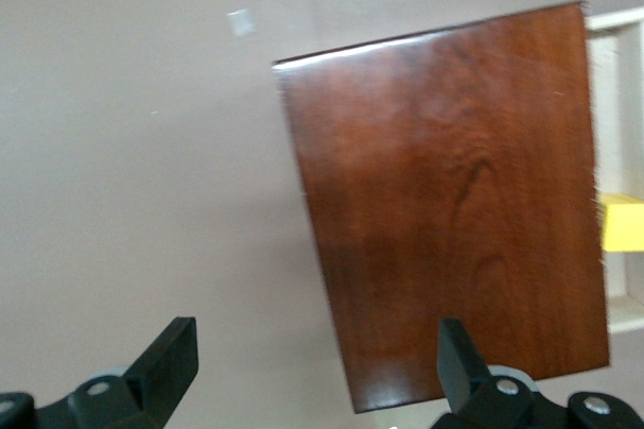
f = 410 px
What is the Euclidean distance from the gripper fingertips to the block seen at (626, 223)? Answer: ~387 mm
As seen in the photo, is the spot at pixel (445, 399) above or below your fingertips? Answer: below
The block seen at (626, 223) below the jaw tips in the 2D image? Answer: no
